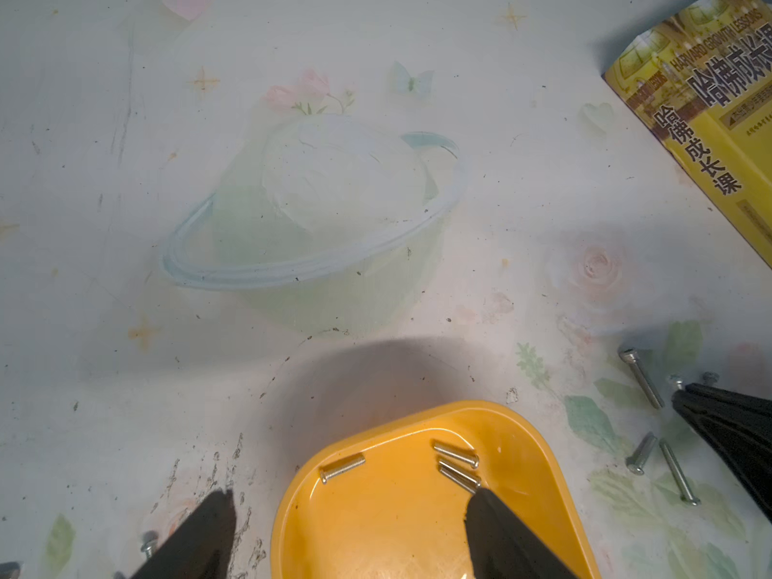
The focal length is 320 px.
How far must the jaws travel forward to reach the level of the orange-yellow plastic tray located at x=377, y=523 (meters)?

0.076 meters

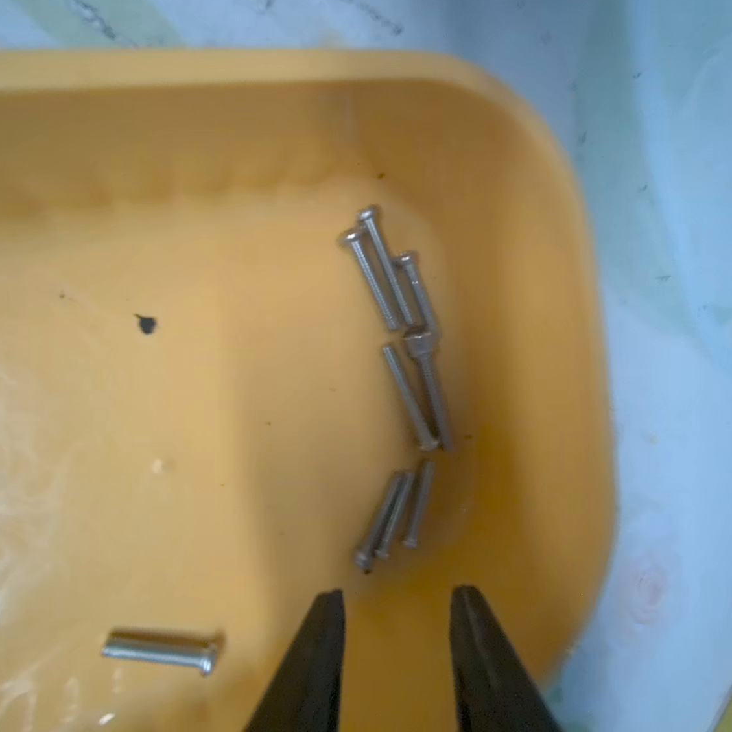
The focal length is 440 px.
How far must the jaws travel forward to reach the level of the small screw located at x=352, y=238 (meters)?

0.093 meters

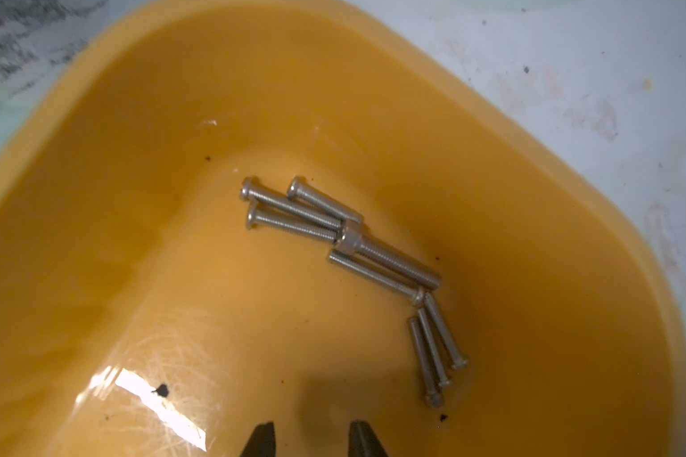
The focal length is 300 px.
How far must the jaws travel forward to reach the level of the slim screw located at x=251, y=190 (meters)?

0.059 meters

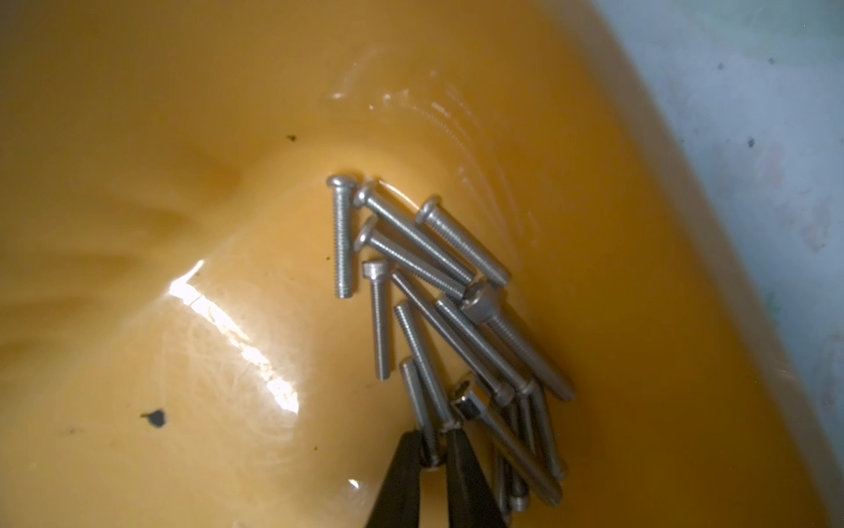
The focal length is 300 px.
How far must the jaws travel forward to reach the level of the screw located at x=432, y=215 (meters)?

0.023 meters

